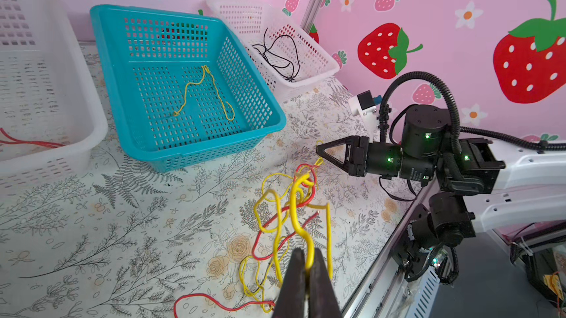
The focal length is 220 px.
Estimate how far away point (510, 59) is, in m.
0.56
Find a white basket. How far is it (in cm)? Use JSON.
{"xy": [51, 110], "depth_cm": 37.1}
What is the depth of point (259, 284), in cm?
35.4
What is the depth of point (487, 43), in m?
0.58
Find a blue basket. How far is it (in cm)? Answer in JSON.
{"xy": [157, 46], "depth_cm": 51.1}
